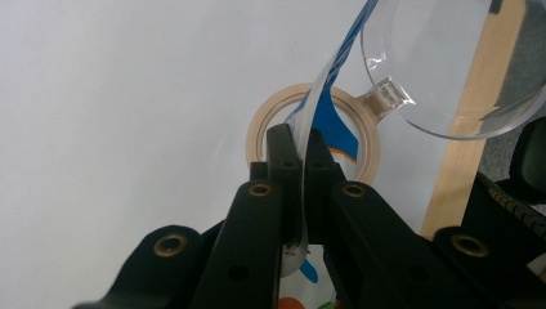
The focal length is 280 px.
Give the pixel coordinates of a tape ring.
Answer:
(258, 131)

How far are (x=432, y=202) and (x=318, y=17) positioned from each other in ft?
0.681

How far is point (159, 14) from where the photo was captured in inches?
10.71

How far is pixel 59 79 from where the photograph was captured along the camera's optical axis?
26.3 cm

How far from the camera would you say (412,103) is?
0.477 feet

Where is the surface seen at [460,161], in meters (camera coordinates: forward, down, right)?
(0.267, 0.006, 0.181)

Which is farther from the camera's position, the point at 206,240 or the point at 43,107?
the point at 43,107

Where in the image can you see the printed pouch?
(322, 121)

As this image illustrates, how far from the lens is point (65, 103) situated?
26.0 cm

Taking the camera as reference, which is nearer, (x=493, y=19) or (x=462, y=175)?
(x=462, y=175)

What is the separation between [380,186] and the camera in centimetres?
25.4

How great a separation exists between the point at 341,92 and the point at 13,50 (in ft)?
1.026

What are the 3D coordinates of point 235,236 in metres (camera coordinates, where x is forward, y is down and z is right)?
(0.061, 0.018, -0.008)

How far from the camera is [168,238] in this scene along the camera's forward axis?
2.48 inches

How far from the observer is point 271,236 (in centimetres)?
6.1

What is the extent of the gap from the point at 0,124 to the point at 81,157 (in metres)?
0.083

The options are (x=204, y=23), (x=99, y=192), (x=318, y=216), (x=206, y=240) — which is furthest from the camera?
(x=204, y=23)

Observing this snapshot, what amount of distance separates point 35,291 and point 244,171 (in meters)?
0.207

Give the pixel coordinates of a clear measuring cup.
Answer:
(444,71)

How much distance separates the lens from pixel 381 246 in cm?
5.8
